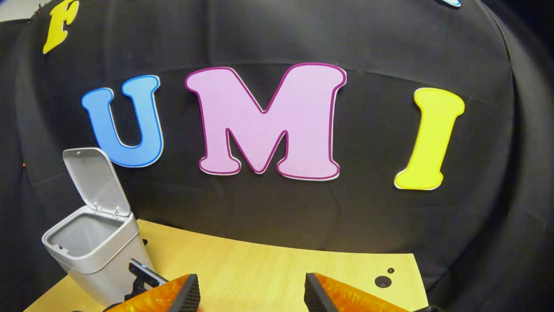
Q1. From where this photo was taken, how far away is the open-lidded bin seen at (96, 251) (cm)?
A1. 29.1

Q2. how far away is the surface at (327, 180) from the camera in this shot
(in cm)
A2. 54.9

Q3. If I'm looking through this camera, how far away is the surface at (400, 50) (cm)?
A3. 40.8

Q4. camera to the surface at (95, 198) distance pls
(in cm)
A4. 43.6

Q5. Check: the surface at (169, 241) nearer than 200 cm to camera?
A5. Yes.

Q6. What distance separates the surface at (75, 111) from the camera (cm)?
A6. 57.2

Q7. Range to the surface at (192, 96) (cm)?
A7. 51.8

